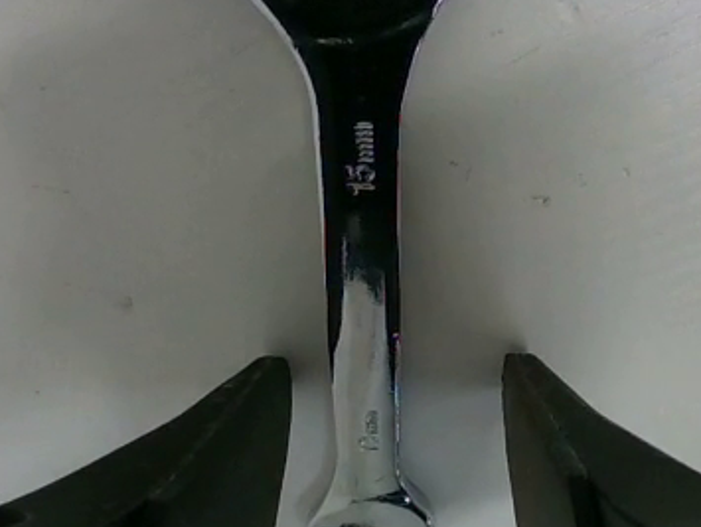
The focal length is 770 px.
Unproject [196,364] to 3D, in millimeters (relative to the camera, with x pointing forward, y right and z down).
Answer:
(150, -29, 19)

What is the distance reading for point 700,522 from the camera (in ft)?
0.211

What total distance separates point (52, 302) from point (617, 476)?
0.104 meters

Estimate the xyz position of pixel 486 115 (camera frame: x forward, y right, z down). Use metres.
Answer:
(0.118, 0.021, -0.023)

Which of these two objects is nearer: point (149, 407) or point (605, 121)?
point (605, 121)

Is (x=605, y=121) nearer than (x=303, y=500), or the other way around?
(x=605, y=121)

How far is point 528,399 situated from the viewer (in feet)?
0.373

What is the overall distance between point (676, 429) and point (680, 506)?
0.303 feet

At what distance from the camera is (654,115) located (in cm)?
11.6

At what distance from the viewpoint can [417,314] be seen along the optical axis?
0.141 meters

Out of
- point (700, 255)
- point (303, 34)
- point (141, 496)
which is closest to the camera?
point (141, 496)

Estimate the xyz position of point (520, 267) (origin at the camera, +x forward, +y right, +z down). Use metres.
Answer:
(0.134, 0.030, 0.001)

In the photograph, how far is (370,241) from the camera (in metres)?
0.129

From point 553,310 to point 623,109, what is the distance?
1.58 inches

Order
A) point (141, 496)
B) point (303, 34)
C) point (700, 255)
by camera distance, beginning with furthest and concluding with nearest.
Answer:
point (700, 255)
point (303, 34)
point (141, 496)

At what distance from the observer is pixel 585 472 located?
3.28 inches

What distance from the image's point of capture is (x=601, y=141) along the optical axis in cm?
11.9

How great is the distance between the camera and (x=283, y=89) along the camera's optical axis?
0.117 meters

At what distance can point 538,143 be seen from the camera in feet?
0.393

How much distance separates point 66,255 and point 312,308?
0.141 ft

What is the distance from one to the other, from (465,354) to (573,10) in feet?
0.217

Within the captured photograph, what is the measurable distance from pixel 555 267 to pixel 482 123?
0.102ft

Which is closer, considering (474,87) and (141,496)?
(141,496)
